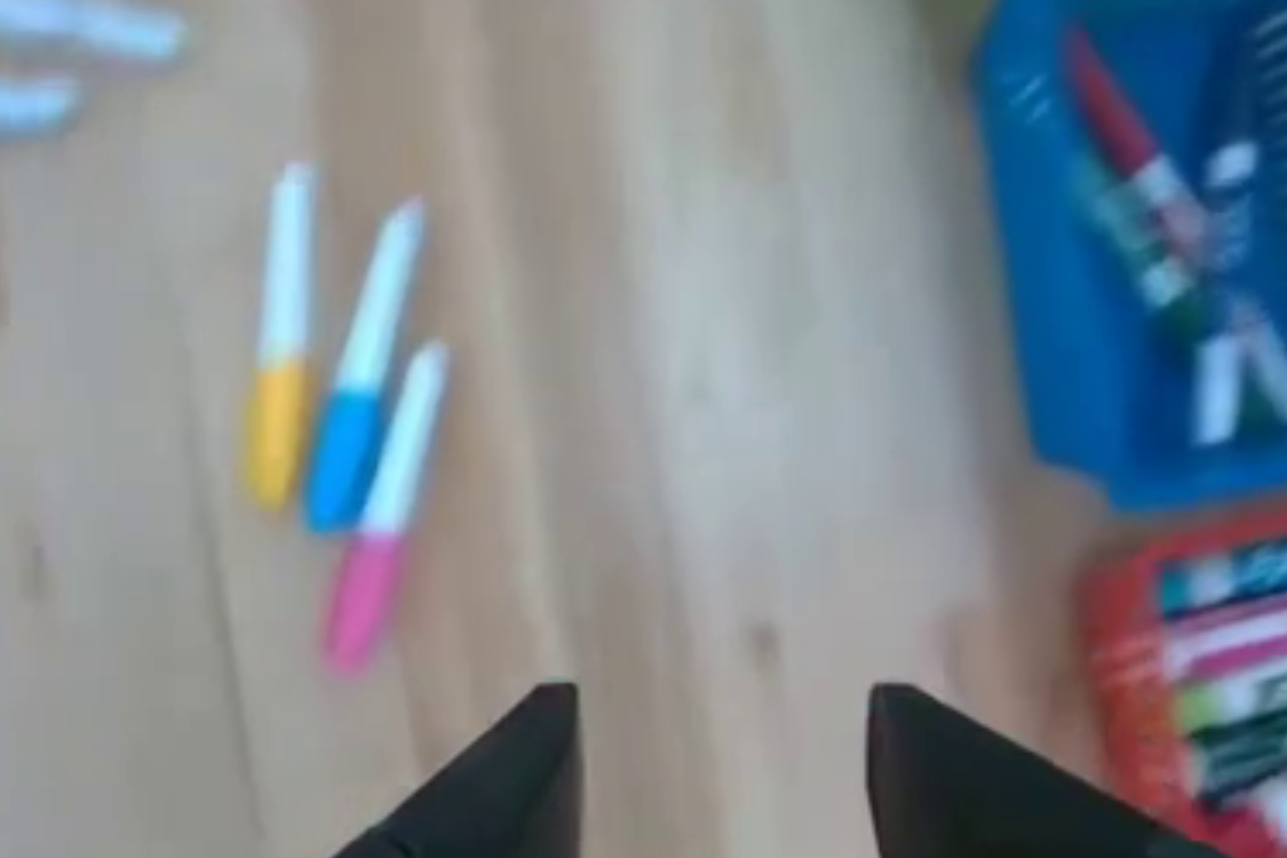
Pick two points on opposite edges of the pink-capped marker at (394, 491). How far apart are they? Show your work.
Real size ≈ 9.2 cm
Endpoints: (340, 670), (440, 345)
Apparent size = √((440 − 340)² + (670 − 345)²) = 340 px
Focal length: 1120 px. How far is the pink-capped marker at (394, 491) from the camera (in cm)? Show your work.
Distance = focal length × real size / apparent size = 1120 × 9.2 / 340 = 30.3 cm
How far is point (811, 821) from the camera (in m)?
0.325
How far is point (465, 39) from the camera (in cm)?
31.0
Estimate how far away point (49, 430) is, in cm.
29.5
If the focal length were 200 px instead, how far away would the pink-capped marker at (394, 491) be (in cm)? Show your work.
Distance = focal length × real size / apparent size = 200 × 9.2 / 340 = 5.4 cm
